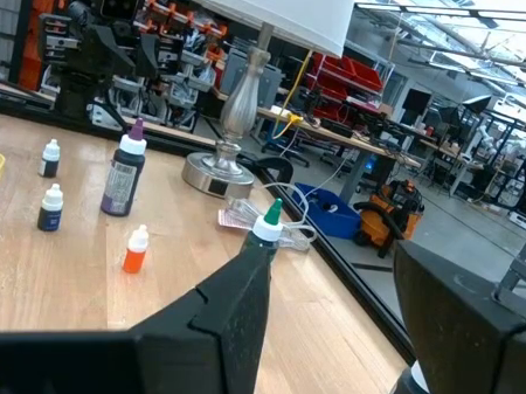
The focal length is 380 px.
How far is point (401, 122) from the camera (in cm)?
439.4
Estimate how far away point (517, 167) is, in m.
4.510
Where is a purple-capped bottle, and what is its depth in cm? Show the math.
Position in the image: (126, 165)
Opposite edges: (113, 214), (140, 118)
Size in the image = √((140 − 113)² + (214 − 118)²) = 100 px
Physical size ≈ 11.8 cm
Distance from the camera = focal length × physical size / size in the image = 380 × 11.8 / 100 = 44.8 cm
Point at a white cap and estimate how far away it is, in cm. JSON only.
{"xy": [54, 194], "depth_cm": 36.7}
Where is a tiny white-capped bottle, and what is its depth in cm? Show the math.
Position in the image: (52, 152)
Opposite edges: (46, 177), (54, 139)
Size in the image = √((54 − 46)² + (177 − 139)²) = 39 px
Physical size ≈ 4.9 cm
Distance from the camera = focal length × physical size / size in the image = 380 × 4.9 / 39 = 47.7 cm
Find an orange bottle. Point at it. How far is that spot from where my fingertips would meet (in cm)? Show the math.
Where the fingertips would meet: pixel (333, 254), depth ≈ 10.9 cm
Orange bottle: pixel (139, 236), depth ≈ 36.1 cm
Forward = object depth − fingertip depth = 36.1 − 10.9 = 25.2 cm
Right of the fingertips ≈ -16.1 cm
Down from the fingertips ≈ 2.7 cm
Straight-line distance = √(forward² + right² + down²) = √(25.2² + (-16.1)² + 2.7²) = 30.0 cm
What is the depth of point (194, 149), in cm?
76.5
